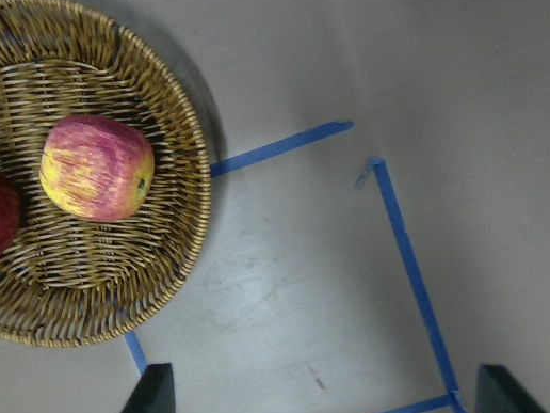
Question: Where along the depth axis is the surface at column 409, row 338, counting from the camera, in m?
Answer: Looks like 0.394 m.

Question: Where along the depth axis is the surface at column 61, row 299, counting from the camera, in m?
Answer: Looks like 0.398 m.

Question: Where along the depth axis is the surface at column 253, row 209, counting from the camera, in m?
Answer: Looks like 0.387 m.

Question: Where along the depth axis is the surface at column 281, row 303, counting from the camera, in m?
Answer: Looks like 0.396 m.

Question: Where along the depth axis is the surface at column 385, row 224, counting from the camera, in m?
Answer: Looks like 0.383 m.

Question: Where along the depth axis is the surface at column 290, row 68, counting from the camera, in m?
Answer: Looks like 0.371 m.

